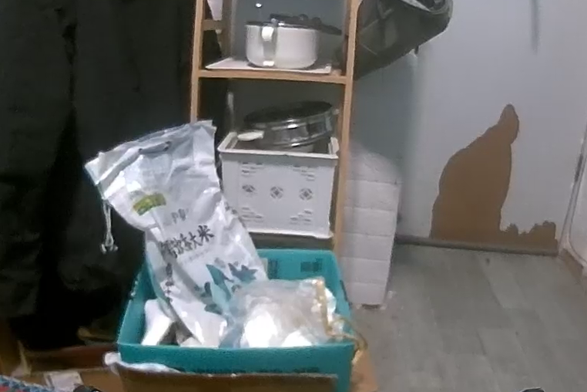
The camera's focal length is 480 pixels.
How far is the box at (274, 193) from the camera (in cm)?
93.7
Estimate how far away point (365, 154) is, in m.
1.193
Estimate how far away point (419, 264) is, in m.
1.684
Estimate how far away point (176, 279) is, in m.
0.727
